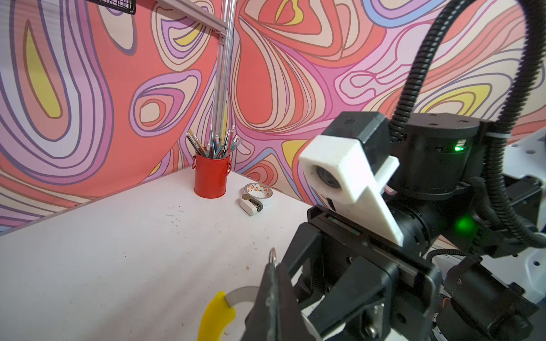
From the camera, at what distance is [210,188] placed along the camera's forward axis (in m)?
0.539

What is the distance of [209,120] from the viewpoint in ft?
2.489

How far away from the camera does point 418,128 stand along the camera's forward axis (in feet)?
0.474

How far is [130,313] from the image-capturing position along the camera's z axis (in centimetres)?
27.0

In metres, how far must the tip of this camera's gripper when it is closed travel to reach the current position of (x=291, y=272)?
0.045

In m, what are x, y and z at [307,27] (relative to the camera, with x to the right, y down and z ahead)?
(0.099, -0.396, 0.576)

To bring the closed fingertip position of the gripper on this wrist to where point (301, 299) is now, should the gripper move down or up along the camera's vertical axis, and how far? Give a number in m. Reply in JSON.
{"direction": "down", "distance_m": 0.049}

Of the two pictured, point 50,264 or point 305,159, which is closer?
point 305,159

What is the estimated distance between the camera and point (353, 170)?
0.097 metres

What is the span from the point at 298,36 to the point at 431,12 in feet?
1.102

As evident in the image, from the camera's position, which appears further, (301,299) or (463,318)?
(463,318)

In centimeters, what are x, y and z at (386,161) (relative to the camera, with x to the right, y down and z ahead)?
(6.5, -0.3, 11.1)

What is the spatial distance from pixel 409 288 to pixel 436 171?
85 mm

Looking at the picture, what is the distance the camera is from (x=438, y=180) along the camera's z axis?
15.2cm

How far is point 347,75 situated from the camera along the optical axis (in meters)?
0.566

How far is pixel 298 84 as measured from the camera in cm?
62.9

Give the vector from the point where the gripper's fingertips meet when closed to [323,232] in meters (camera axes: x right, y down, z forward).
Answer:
(0.038, -0.003, 0.055)

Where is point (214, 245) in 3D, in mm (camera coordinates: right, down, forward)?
(-128, 156, 406)

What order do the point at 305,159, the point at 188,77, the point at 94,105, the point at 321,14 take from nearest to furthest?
the point at 305,159 → the point at 94,105 → the point at 321,14 → the point at 188,77

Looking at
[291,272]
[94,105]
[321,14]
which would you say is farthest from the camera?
[321,14]

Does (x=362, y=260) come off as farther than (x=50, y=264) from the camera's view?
No

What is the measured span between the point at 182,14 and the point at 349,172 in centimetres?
66.9

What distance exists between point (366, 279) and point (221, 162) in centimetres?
46.0

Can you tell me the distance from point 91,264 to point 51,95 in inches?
12.11

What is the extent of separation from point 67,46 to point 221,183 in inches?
15.81

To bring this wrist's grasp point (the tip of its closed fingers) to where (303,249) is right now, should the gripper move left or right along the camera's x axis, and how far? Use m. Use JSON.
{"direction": "right", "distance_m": 0.022}

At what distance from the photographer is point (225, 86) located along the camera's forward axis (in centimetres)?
73.5
